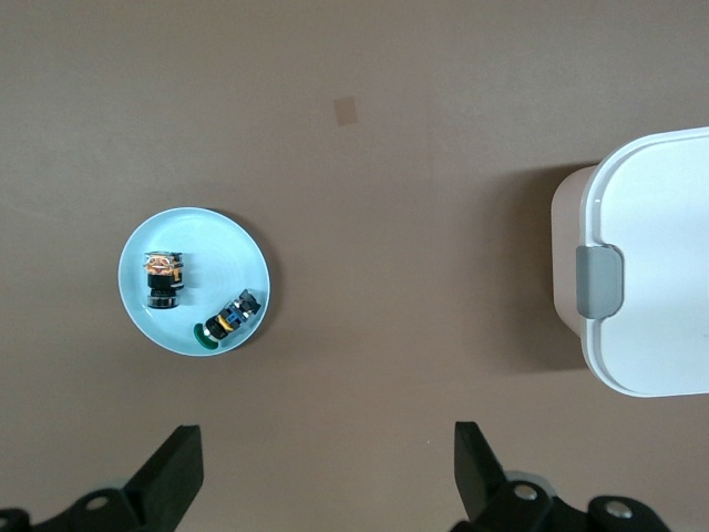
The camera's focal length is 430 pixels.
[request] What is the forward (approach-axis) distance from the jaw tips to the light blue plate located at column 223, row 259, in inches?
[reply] 14
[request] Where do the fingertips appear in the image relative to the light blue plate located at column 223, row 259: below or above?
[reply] below
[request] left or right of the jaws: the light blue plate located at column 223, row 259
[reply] left
